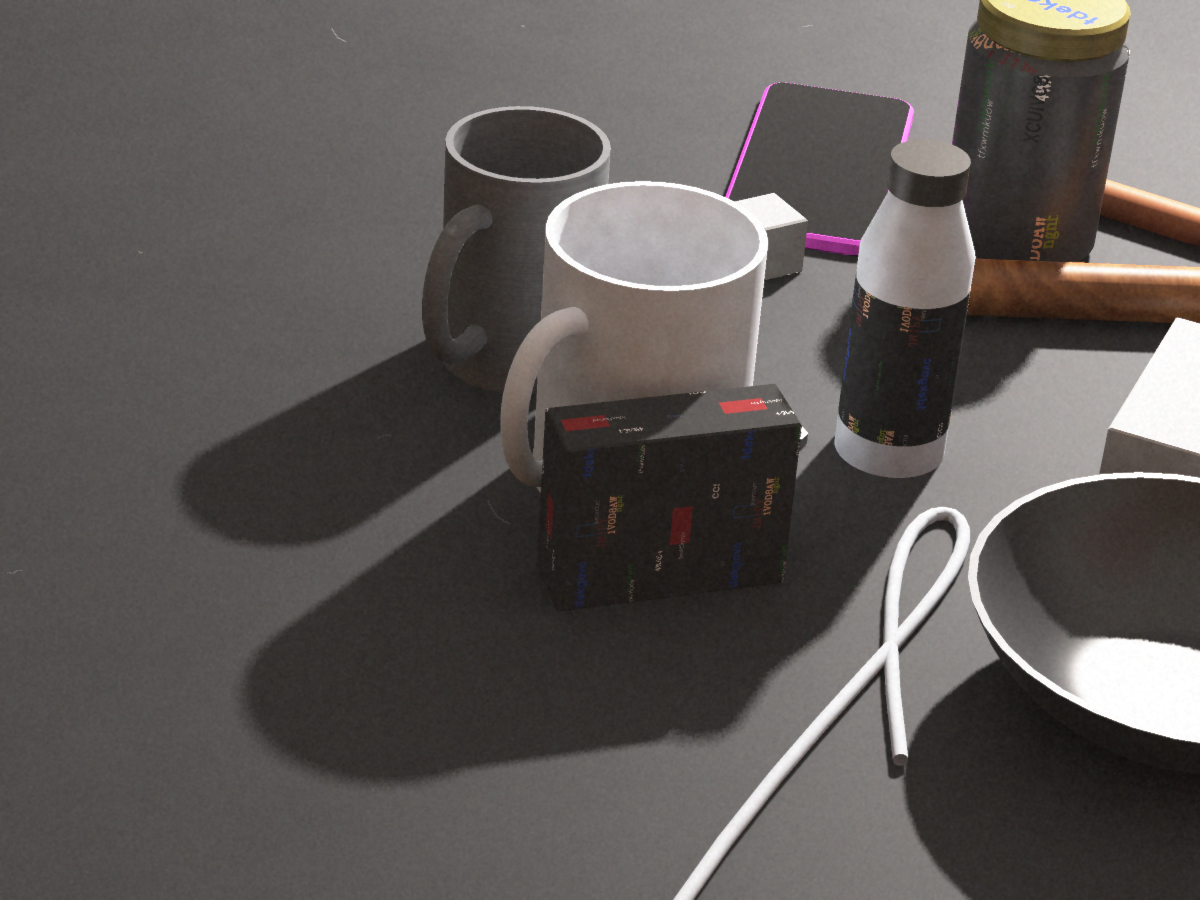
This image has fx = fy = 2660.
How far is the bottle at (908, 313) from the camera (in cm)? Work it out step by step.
Physical span ≈ 13.6 cm
Endpoints: (884, 476), (934, 140)
Apparent span = √((934 - 884)² + (476 - 140)²) = 340 px
Depth = focal length × physical span / apparent span = 2660 × 13.6 / 340 = 106.4 cm
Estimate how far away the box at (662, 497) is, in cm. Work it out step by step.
Physical span ≈ 9.2 cm
Endpoints: (540, 510), (794, 483)
Apparent span = √((794 - 540)² + (510 - 483)²) = 255 px
Depth = focal length × physical span / apparent span = 2660 × 9.2 / 255 = 96.0 cm
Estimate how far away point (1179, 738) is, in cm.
86.0
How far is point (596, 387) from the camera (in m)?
0.979
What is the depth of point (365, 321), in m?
1.129
